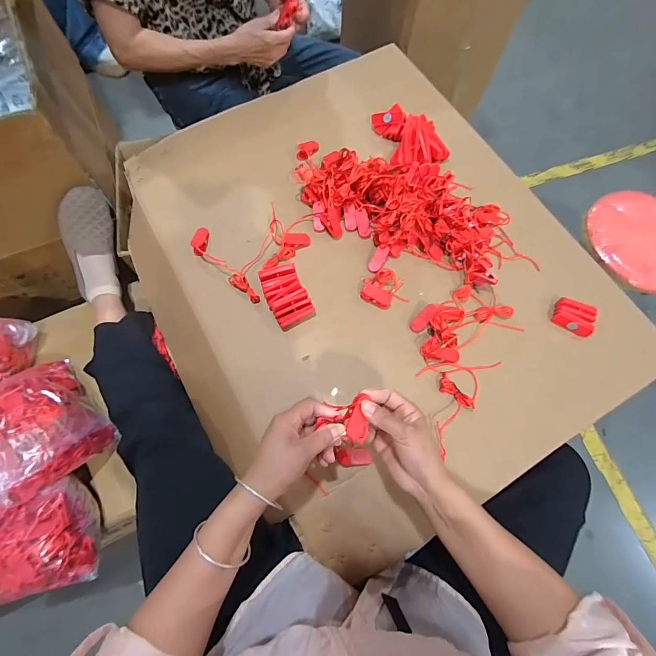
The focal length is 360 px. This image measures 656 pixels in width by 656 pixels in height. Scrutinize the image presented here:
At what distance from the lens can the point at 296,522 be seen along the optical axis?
1.598 ft

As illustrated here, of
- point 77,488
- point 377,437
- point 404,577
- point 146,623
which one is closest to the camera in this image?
point 146,623

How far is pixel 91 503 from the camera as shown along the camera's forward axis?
0.62m

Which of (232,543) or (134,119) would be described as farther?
(134,119)

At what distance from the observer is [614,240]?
821 millimetres

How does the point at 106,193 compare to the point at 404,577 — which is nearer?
the point at 404,577

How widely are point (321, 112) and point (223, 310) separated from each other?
0.45 metres

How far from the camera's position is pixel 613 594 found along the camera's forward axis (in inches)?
34.49

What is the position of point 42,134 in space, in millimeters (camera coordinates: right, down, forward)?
(-472, -321, 595)

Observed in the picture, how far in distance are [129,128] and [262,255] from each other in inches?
43.35

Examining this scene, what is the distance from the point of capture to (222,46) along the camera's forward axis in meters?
0.69

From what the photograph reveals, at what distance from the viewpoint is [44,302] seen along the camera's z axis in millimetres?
997

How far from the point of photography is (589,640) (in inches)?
12.58

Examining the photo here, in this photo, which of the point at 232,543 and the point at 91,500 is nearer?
the point at 232,543

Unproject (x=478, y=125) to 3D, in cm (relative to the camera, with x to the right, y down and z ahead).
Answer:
(71.4, -95.8, 169.9)

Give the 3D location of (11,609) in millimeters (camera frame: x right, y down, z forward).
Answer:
(-712, 632, 808)

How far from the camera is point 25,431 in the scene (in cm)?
54.2

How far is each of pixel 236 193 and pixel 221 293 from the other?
193 mm

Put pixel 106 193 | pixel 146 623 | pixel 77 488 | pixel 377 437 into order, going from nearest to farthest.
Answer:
pixel 146 623, pixel 377 437, pixel 77 488, pixel 106 193

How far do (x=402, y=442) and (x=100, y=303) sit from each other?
624mm

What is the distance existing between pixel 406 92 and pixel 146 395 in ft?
2.48

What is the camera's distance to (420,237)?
0.60 metres

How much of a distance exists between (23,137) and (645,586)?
159.2 centimetres
